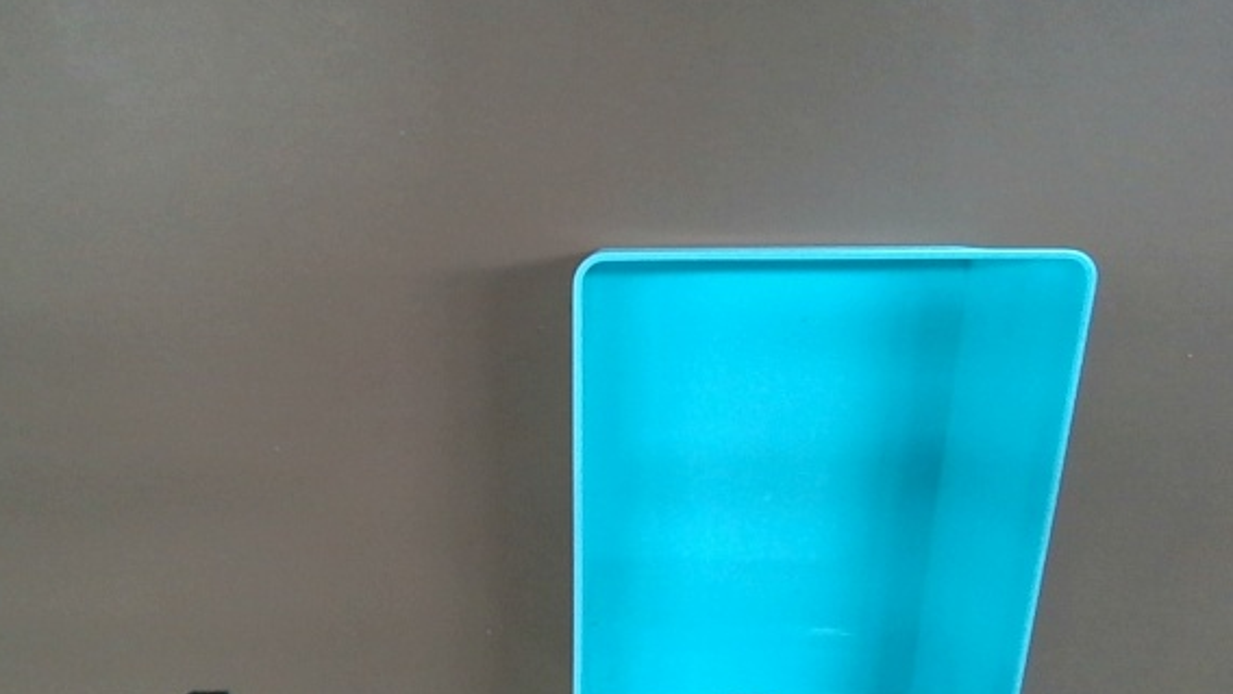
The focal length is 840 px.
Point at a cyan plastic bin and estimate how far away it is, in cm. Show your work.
Position in the image: (825, 429)
Edge pixels: (575, 534), (1047, 534)
Size in the image = 1047 − 575 = 472 px
Real size ≈ 26.1 cm
Depth = focal length × real size / size in the image = 840 × 26.1 / 472 = 46.4 cm
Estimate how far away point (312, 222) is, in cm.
48.4
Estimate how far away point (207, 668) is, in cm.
56.4
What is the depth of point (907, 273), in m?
0.489
